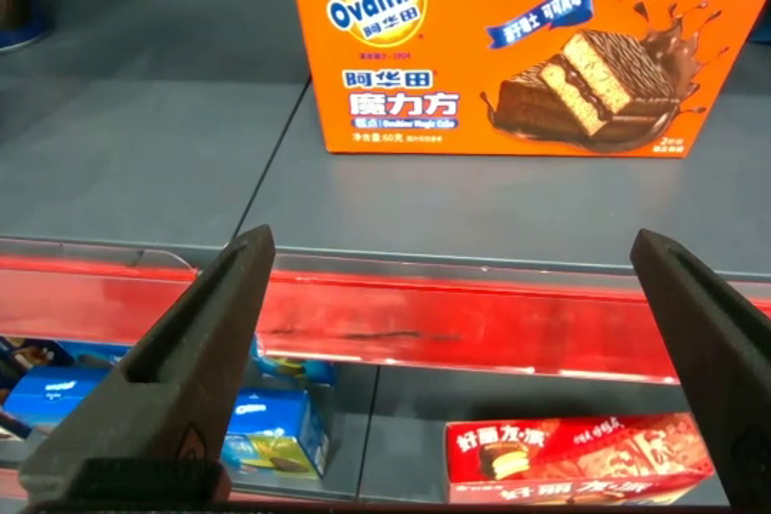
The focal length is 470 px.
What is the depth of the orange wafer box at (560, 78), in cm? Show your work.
True size: about 18.8 cm
Edges: (313, 78), (726, 78)
Apparent size = 726 - 313 = 413 px
Depth = focal length * true size / apparent size = 470 * 18.8 / 413 = 21.4 cm
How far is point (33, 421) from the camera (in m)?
0.468
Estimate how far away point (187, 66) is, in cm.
31.3
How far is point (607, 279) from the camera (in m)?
0.193
